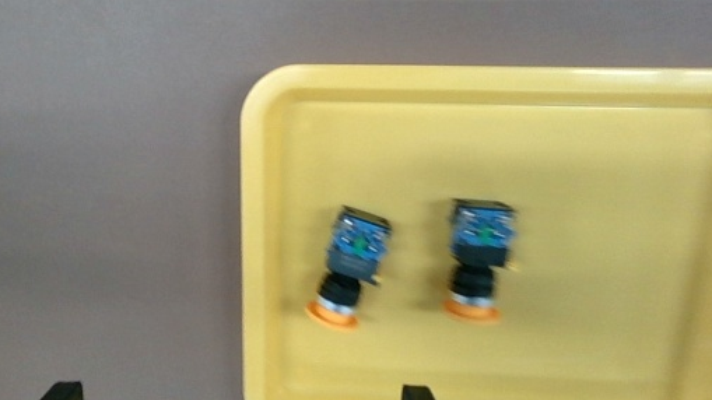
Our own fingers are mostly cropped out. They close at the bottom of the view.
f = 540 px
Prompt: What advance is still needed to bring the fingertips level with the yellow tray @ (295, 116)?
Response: 21.2 cm

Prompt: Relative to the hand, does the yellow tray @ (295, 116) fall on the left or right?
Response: right

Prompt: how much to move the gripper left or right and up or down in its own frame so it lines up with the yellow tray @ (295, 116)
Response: right: 2.0 cm; up: 9.3 cm

